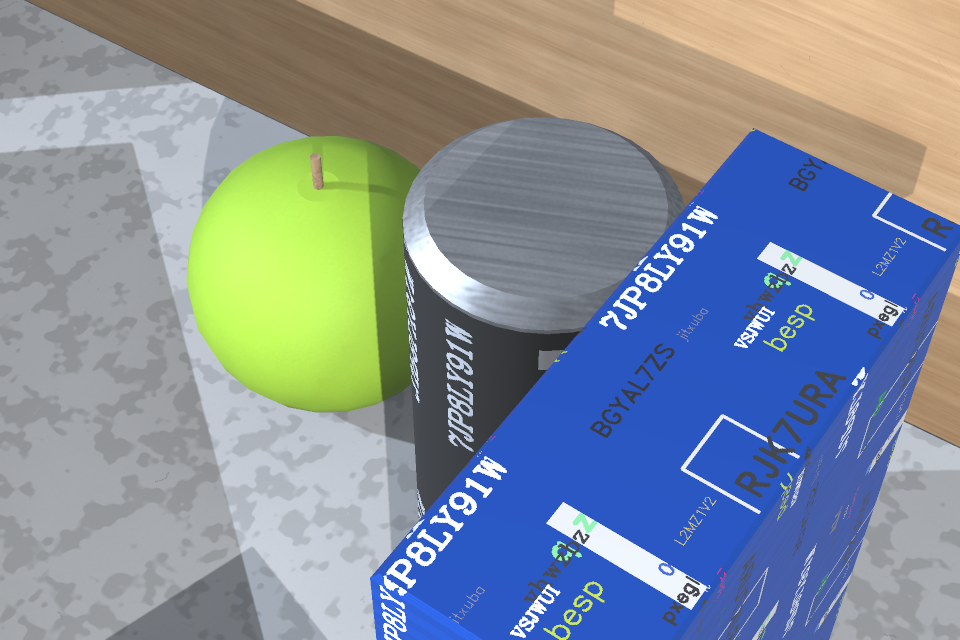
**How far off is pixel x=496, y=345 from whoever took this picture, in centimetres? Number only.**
30.4

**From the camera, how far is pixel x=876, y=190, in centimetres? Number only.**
24.9

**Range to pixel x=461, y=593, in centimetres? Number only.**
20.7

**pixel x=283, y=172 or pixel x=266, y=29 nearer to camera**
pixel x=283, y=172

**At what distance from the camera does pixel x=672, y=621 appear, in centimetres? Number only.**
20.5

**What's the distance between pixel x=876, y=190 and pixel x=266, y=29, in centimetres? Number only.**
89.9

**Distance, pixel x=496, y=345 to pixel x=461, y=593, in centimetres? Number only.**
10.1

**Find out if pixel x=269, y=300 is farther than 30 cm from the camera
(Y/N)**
Y

